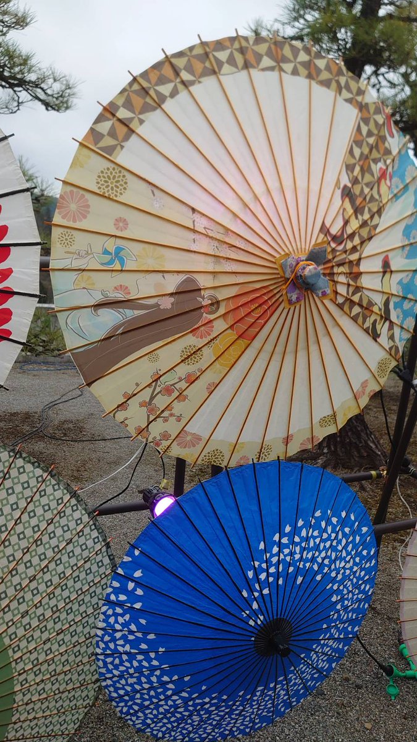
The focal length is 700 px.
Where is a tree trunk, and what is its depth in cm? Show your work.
Location: (348, 449)
Edge pixels: (291, 457), (380, 444)
Apparent size = √((380 - 291)² + (457 - 444)²) = 90 px
Physical size ≈ 50.1 cm
Distance = focal length × physical size / apparent size = 700 × 50.1 / 90 = 389.7 cm
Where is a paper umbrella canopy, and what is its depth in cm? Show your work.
Location: (238, 249)
Edge pixels: (209, 460), (268, 38)
Apparent size = √((268 - 209)² + (460 - 38)²) = 426 px
Physical size ≈ 97.6 cm
Distance = focal length × physical size / apparent size = 700 × 97.6 / 426 = 160.4 cm
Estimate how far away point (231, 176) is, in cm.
156.1
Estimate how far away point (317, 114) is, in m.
1.64
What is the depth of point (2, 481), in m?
1.40
